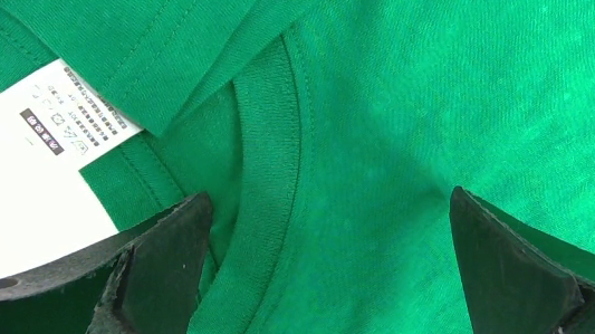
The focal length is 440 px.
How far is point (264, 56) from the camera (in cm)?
13.4
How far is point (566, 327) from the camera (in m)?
0.075
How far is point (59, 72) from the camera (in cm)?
13.5
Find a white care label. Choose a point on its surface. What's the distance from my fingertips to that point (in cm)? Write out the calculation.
Where the fingertips would meet: pixel (328, 202), depth: about 14.9 cm
White care label: pixel (73, 124), depth: about 14.0 cm
Forward = object depth - fingertip depth = 14.0 - 14.9 = -0.9 cm
Right of the fingertips: about -8.2 cm
Down from the fingertips: about -2.6 cm
Distance = sqrt(forward^2 + right^2 + down^2) = sqrt((-0.9)^2 + (-8.2)^2 + (-2.6)^2) = 8.6 cm
